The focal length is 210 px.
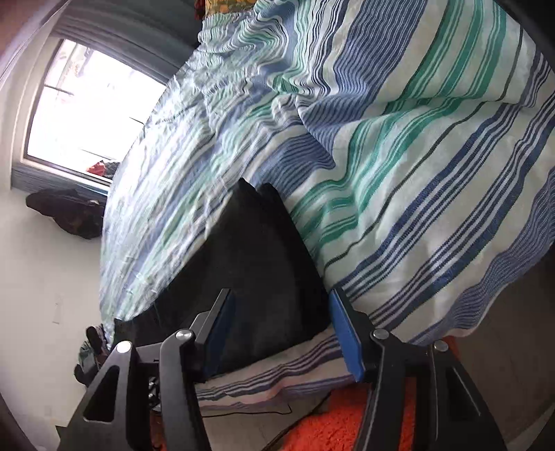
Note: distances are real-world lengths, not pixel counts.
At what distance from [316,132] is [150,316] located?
41.3 centimetres

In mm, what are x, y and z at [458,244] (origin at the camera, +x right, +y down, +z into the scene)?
(91, 3, 82)

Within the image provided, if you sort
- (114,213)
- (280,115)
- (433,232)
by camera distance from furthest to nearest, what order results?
(114,213) > (280,115) > (433,232)

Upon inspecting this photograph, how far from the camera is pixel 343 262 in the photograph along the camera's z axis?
5.22 inches

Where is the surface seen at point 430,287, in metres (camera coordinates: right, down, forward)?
(0.082, 0.027, 0.094)

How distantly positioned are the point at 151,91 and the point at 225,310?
108.68 inches

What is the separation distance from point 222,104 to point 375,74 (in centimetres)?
35.8

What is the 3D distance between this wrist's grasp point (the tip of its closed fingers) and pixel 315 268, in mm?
35

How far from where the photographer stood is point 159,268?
1.233 ft

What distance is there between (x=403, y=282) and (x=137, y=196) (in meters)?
0.883

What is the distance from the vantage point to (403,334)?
0.337 ft

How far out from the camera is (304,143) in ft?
0.620

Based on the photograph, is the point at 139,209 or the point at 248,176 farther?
the point at 139,209

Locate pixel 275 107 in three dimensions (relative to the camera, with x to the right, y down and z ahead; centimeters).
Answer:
(-0.6, -16.6, 23.4)

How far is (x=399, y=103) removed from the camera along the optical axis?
0.118 m

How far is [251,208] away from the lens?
0.175 m

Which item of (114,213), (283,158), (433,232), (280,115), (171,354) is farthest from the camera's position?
(114,213)

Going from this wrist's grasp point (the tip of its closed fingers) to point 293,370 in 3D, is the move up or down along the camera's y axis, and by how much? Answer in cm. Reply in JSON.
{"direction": "down", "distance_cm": 7.1}

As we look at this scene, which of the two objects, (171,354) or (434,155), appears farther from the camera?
(434,155)

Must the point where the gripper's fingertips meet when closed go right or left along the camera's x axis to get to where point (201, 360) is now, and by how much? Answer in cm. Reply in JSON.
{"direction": "left", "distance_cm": 2.9}

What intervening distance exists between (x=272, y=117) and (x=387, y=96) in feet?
0.511

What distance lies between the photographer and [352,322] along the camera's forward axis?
8.4cm

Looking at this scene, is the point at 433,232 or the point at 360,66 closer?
the point at 433,232

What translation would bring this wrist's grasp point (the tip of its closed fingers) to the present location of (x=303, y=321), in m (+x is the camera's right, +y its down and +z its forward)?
(0.015, 0.021, 0.012)

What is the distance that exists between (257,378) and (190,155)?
0.415 m

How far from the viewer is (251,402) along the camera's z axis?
0.611ft

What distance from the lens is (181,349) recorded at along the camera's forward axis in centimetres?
6.5
